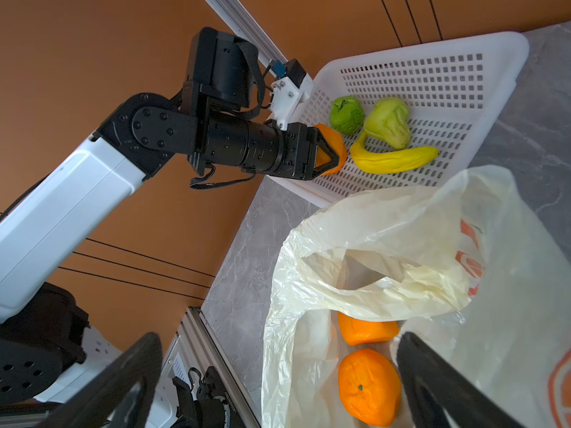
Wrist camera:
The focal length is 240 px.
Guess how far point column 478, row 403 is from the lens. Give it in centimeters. Roughly 6.3 centimeters.
